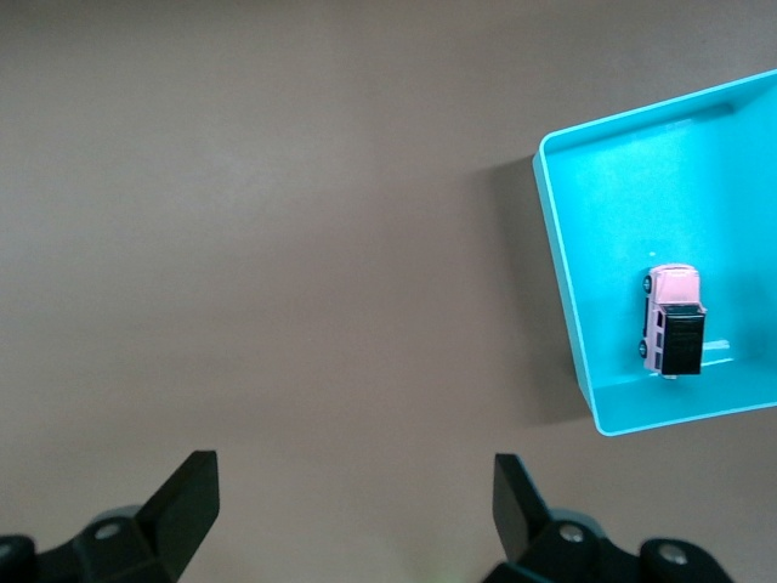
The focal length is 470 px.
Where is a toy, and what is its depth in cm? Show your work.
Location: (673, 333)
Endpoints: (671, 378), (675, 264)
Size in pixels = √((675 - 671)² + (378 - 264)²) = 114 px
Physical size ≈ 12.9 cm
Distance = focal length × physical size / size in pixels = 470 × 12.9 / 114 = 53.2 cm
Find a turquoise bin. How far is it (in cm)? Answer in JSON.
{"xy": [648, 187], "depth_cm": 53.4}
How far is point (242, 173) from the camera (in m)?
0.585
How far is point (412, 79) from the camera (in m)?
0.541
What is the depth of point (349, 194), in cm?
57.3
